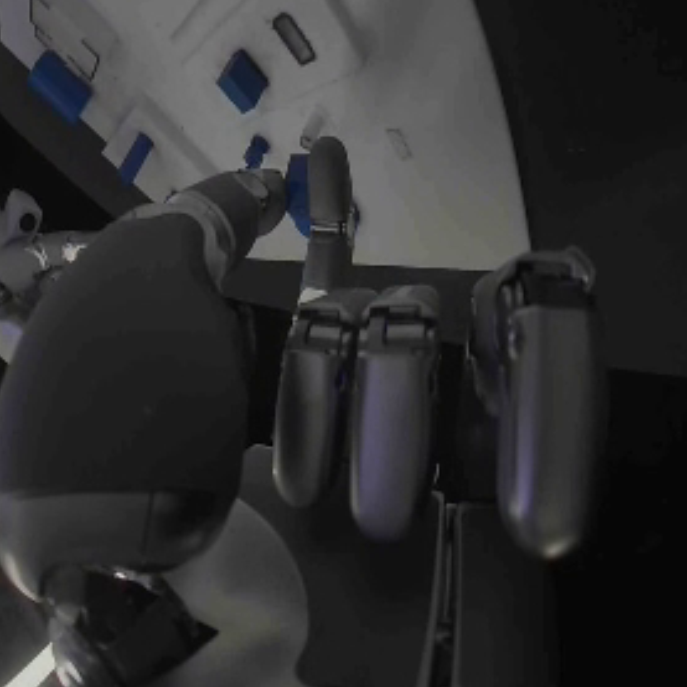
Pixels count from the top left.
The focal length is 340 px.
### In this picture, how far from the camera is pixel column 256, row 33?
Options: 0.081 metres | 0.127 metres | 0.201 metres
0.127 metres

### Which of pixel column 407, row 246 and pixel column 157, row 45 is at the greater distance from the camera?
Options: pixel column 407, row 246 | pixel column 157, row 45
pixel column 407, row 246

### What's the z-distance of pixel column 244, row 70 from the camera?
Options: 0.140 metres | 0.085 metres
0.140 metres

### Check whether the distance from the camera to pixel column 43, row 274 is below 0.5 metres.
Options: Yes | No
Yes

### quick q: pixel column 204, row 6 under 0.08 metres from the cam?
Options: No | Yes
No

### Less than 0.068 metres between the lens and pixel column 311, row 60?
Options: Yes | No
No

